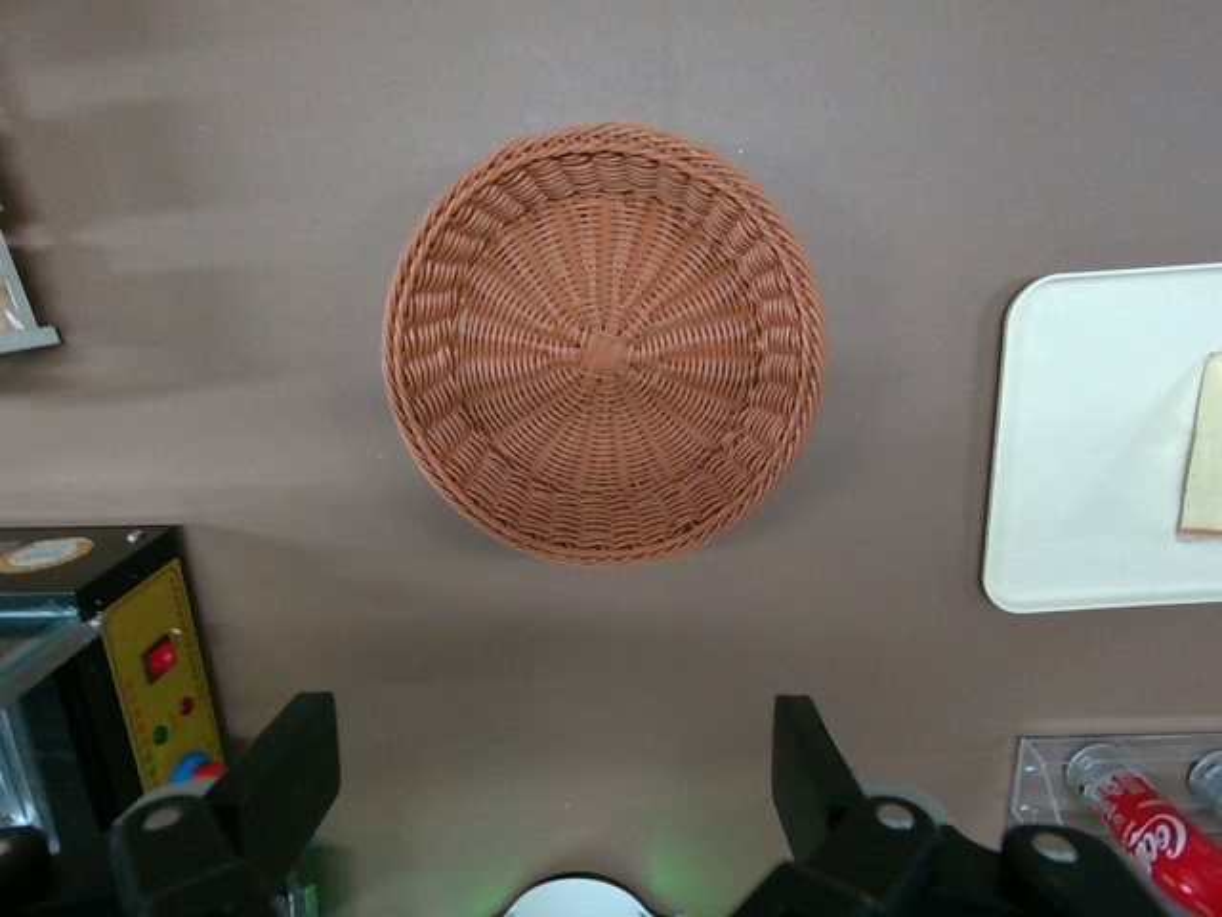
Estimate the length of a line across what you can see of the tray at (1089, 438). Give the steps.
Real span ≈ 26.7 cm
Edge pixels: (1101, 272), (1101, 608)
Span in pixels = 608 − 272 = 336 px
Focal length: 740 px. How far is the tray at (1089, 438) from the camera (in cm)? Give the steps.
Depth = focal length × real span / span in pixels = 740 × 26.7 / 336 = 58.8 cm
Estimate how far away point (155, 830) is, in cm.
10.2
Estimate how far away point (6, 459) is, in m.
0.575
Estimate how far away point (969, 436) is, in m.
0.559
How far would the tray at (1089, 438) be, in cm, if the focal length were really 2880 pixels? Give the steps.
Depth = focal length × real span / span in pixels = 2880 × 26.7 / 336 = 228.9 cm
